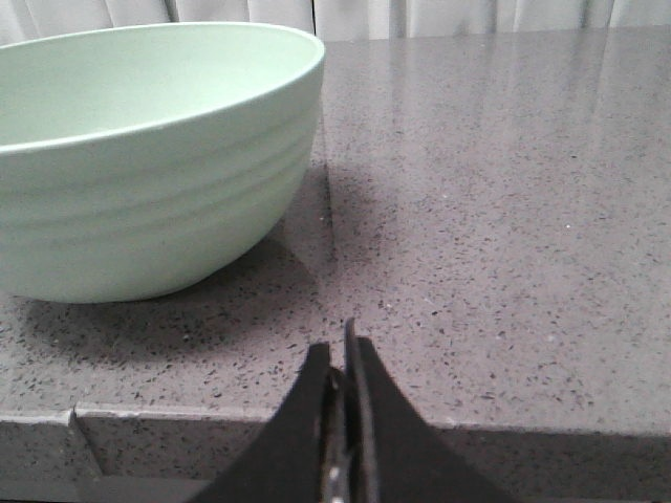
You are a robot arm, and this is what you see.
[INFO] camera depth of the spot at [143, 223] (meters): 0.173
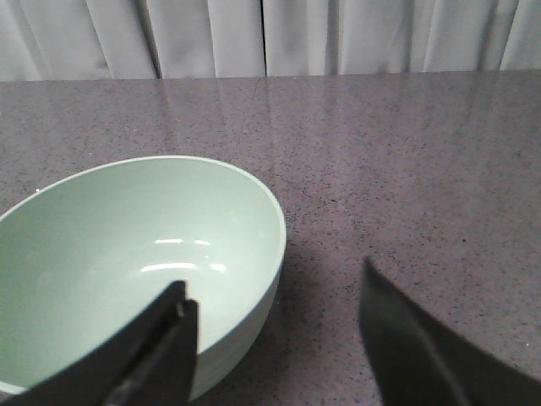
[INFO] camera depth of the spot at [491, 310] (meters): 0.317
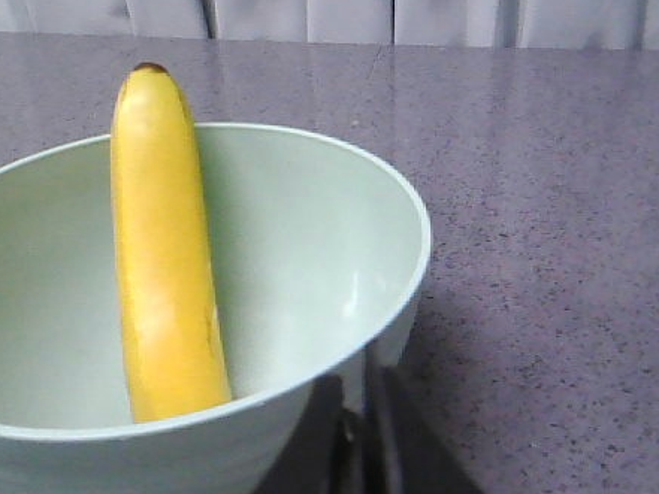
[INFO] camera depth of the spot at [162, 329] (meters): 0.290
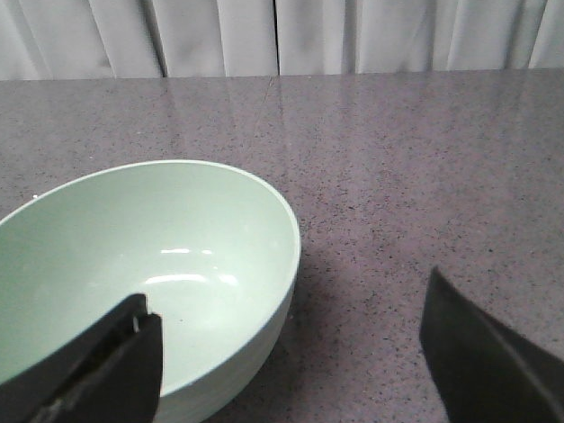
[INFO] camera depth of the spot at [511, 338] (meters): 0.086
